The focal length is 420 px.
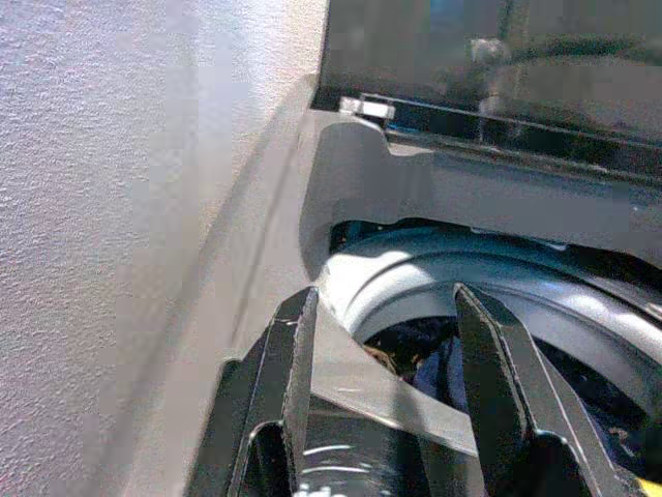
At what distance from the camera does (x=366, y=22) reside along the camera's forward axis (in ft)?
1.095

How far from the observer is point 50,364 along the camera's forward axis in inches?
11.71

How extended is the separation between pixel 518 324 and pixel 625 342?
49.5 cm

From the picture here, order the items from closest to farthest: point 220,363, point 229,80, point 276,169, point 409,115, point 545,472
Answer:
point 545,472 → point 220,363 → point 276,169 → point 409,115 → point 229,80

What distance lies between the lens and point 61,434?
322 millimetres

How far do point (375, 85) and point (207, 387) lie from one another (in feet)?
1.004

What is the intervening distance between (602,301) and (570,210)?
155 mm

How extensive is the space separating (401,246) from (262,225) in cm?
27.7

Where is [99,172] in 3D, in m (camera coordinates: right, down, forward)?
(-0.180, -0.058, 0.323)

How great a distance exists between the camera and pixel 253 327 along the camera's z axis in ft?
0.466

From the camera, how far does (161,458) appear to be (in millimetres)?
104

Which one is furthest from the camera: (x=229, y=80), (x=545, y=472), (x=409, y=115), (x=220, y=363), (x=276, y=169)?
(x=229, y=80)

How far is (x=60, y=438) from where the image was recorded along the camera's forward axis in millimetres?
321

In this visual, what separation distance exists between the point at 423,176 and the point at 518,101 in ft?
0.345

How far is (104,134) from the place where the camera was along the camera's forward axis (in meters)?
0.325

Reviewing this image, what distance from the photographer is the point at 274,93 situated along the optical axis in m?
0.554

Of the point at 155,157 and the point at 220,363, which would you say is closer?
the point at 220,363

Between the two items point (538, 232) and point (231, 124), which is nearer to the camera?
point (538, 232)

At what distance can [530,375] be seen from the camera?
7.5 centimetres

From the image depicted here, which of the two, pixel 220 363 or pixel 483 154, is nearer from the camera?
pixel 220 363

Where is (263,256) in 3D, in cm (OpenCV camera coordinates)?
(-2.9, 0.4, 17.5)

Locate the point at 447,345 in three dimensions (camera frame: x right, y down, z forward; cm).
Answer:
(14.9, 12.9, 55.6)

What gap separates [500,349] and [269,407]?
0.146ft
